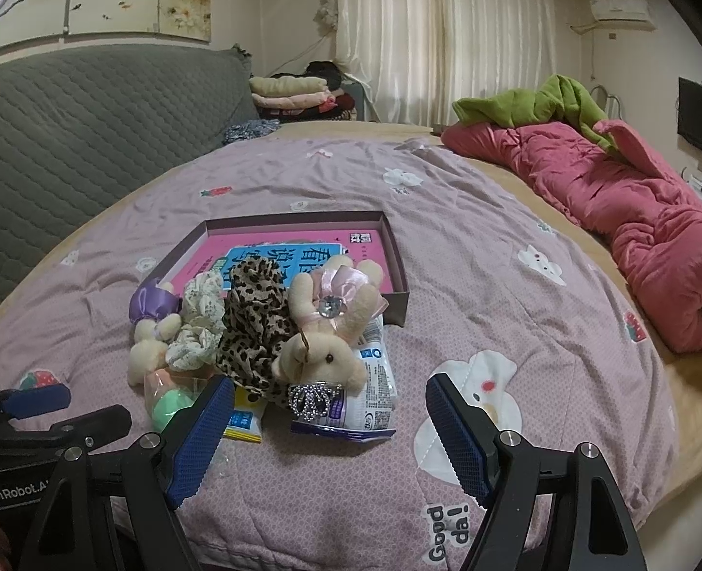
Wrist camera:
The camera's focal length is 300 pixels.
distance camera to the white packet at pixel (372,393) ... 7.5 inches
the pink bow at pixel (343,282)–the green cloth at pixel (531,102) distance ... 43.4 inches
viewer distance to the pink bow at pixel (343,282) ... 8.0 inches
